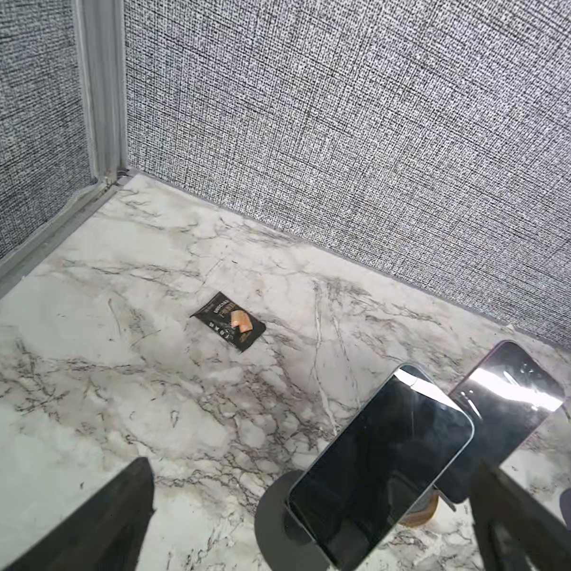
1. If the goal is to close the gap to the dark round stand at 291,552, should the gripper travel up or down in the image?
Down.
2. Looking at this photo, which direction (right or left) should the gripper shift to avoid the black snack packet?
Right.
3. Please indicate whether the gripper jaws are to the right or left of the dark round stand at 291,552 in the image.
Right.
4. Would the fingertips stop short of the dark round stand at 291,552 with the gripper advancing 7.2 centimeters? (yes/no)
Yes.
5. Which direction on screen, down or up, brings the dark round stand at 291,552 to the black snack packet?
Up.
